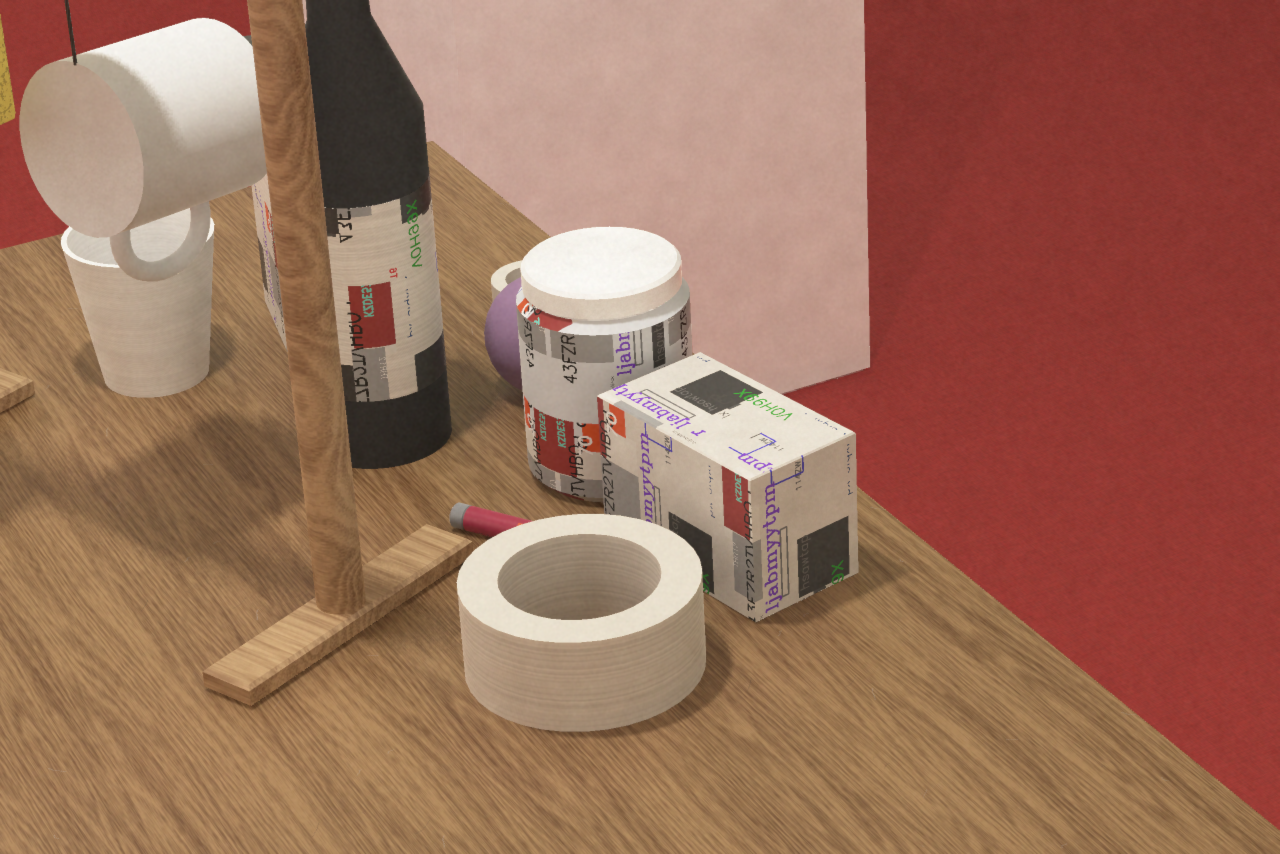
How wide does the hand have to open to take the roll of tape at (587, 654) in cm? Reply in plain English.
Around 11 cm, I'd say.

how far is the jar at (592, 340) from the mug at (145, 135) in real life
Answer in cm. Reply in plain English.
It's about 25 cm.

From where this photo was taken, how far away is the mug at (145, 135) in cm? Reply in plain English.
That's 150 cm.

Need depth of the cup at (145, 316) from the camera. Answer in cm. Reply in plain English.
Somewhere near 174 cm.

